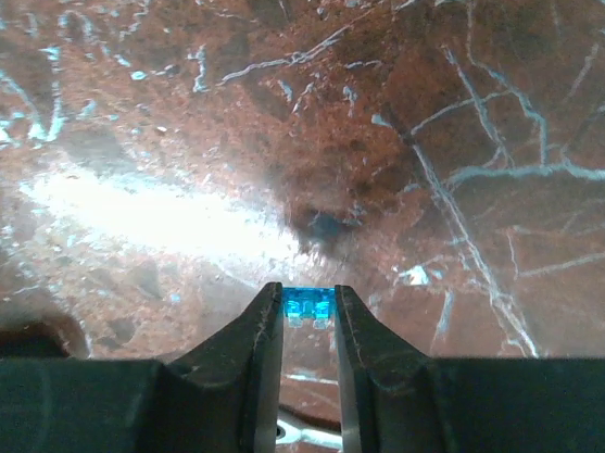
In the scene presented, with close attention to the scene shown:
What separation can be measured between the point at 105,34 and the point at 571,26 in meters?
0.14

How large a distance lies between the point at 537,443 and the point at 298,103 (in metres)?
0.12

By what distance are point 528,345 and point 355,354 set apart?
0.462ft

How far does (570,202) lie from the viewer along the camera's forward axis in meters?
0.15

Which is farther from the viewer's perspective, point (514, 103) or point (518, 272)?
point (518, 272)

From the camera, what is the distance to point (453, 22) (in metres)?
0.12

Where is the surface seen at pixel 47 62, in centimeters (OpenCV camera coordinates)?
(-8.1, -5.2, 13.8)

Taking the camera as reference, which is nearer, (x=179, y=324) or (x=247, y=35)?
(x=247, y=35)

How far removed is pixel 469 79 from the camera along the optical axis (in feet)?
0.43

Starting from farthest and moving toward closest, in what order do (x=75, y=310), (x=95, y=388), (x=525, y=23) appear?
(x=75, y=310), (x=525, y=23), (x=95, y=388)

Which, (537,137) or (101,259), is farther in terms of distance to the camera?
(101,259)

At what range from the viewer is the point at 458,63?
12.9 cm

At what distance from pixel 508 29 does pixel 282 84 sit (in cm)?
6.9

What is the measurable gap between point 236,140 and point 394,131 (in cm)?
5.3

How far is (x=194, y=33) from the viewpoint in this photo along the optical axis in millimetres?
130

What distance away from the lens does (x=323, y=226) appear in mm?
162

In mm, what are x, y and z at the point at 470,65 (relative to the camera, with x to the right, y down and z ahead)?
(51, -49, 129)

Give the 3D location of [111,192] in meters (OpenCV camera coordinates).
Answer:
(-0.071, -0.013, 0.161)

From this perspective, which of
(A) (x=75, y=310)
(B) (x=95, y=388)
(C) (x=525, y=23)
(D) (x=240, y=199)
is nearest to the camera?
(B) (x=95, y=388)

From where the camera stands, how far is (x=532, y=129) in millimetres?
137

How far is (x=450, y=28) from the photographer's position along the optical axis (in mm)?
124

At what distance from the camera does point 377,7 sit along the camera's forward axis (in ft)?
0.40

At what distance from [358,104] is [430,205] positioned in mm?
46
